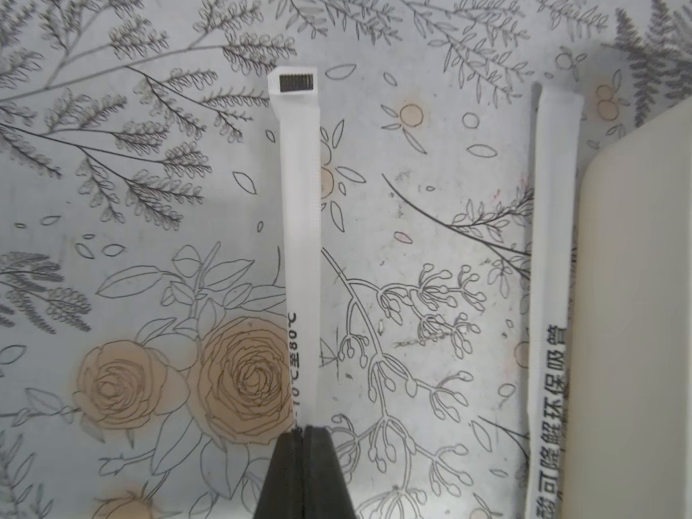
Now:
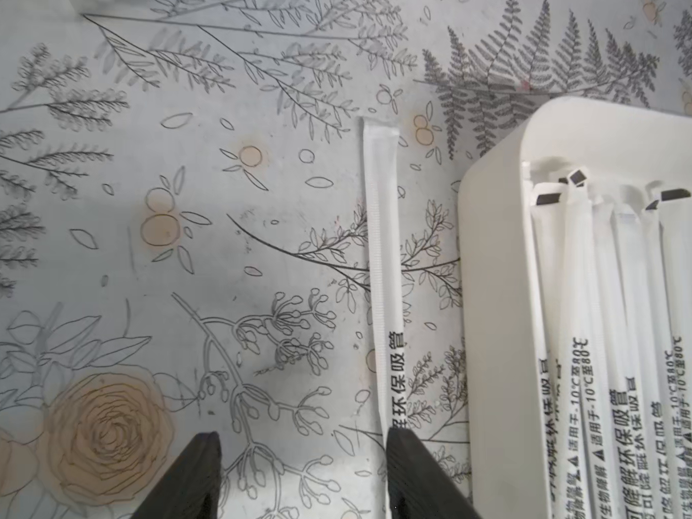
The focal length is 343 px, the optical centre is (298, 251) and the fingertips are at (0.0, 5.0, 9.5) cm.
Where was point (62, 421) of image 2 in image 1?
[212, 356]
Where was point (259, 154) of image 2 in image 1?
[421, 114]
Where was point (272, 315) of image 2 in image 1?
[418, 287]
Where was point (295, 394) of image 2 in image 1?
[434, 374]
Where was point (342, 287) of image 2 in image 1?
[496, 269]
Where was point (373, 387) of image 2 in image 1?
[520, 383]
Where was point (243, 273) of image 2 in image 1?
[393, 238]
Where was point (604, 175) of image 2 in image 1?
out of view
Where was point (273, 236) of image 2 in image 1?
[427, 203]
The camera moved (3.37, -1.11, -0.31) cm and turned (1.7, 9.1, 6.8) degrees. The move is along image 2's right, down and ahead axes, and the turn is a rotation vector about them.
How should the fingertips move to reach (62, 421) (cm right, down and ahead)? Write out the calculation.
In image 1: (212, 356)
Lens distortion: small
Corrected for the turn = (212, 356) rotated by (-1.7, -9.1, -6.8) degrees = (165, 386)
Parallax in x = 165 - 62 = 103 px
Pixels from centre = 165 - 298 = -133 px
Depth = (focal length * move right - pixels from centre * move ahead) / parallax = (343 * 3.37 - (-133) * (-0.31)) / 103 = (1155.91 - 41.23) / 103 = 1114.68 / 103 = 10.8 cm
Right of the camera: about -7.4 cm
Down from the camera: about 5.1 cm
Offset = (right, down, depth) - fingertips = (-7.4, 5.1, 10.8) - (0.0, 5.0, 9.5) = (-7.4, 0.1, 1.3) cm
Between the fingers? no
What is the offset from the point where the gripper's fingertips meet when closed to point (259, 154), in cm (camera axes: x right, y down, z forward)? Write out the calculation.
In image 1: (421, 114)
Lens distortion: small
Corrected for the turn = (421, 114) rotated by (-1.7, -9.1, -6.8) degrees = (346, 121)
Parallax in x = 346 - 259 = 87 px
Pixels from centre = 346 - 298 = 48 px
Depth = (focal length * move right - pixels from centre * move ahead) / parallax = (343 * 3.37 - 48 * (-0.31)) / 87 = (1155.91 - (-14.88)) / 87 = 1170.79 / 87 = 13.5 cm
Right of the camera: about -1.5 cm
Down from the camera: about -3.5 cm
Offset = (right, down, depth) - fingertips = (-1.5, -3.5, 13.5) - (0.0, 5.0, 9.5) = (-1.5, -8.5, 4.0) cm
Between the fingers? no
